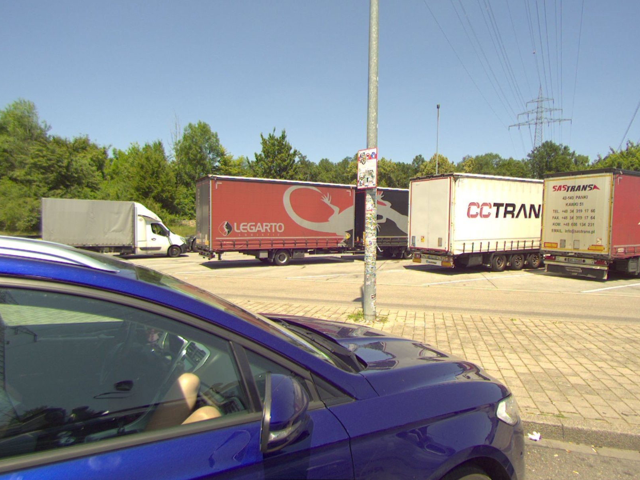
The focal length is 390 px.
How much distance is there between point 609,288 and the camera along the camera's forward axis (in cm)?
1254

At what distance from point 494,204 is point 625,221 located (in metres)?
4.60

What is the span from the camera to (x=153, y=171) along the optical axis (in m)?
36.8

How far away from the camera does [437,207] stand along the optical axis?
16279 millimetres

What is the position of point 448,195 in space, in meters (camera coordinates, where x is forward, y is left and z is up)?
(15.86, -5.16, 1.71)

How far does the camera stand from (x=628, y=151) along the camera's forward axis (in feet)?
125

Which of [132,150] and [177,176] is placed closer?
[132,150]

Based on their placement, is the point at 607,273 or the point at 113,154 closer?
the point at 607,273

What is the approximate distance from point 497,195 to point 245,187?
1119 cm

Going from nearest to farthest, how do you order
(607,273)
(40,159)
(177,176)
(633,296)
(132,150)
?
(633,296)
(607,273)
(40,159)
(132,150)
(177,176)

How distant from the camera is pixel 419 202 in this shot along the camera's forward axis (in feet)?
56.5

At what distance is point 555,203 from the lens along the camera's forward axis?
15.8m

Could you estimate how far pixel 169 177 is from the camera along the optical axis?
3810cm

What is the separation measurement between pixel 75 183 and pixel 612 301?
1607 inches

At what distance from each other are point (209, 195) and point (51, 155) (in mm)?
28187

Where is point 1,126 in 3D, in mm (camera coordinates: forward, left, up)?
(43739, 35438, 12116)

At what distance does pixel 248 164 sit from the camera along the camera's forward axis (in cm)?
4601

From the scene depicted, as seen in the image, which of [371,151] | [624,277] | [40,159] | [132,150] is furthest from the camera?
[132,150]

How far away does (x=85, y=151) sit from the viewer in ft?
143

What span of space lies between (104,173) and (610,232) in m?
45.1

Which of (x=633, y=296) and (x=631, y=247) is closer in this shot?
(x=633, y=296)

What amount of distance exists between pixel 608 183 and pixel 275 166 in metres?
34.2

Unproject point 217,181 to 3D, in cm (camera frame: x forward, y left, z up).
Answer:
(1739, 455, 247)
